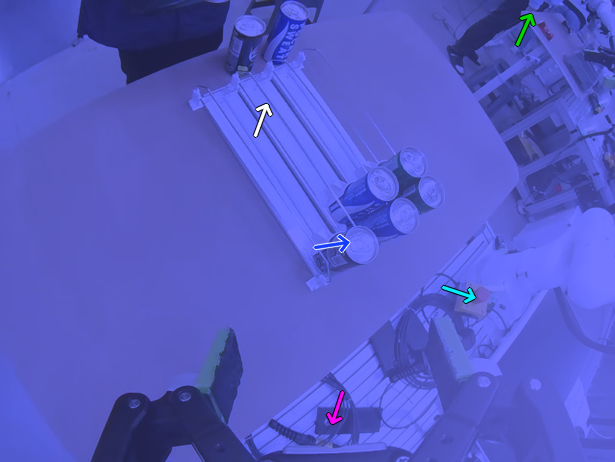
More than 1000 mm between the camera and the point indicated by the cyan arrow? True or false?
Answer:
false
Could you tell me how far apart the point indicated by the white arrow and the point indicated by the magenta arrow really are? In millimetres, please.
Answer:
about 631 mm
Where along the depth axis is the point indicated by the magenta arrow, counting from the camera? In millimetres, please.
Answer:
about 646 mm
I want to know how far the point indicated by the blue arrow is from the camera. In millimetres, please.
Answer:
about 457 mm
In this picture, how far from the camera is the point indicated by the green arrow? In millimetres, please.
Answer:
about 1474 mm
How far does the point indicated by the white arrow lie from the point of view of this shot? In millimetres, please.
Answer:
about 596 mm
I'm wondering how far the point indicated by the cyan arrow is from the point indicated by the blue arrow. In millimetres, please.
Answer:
about 488 mm
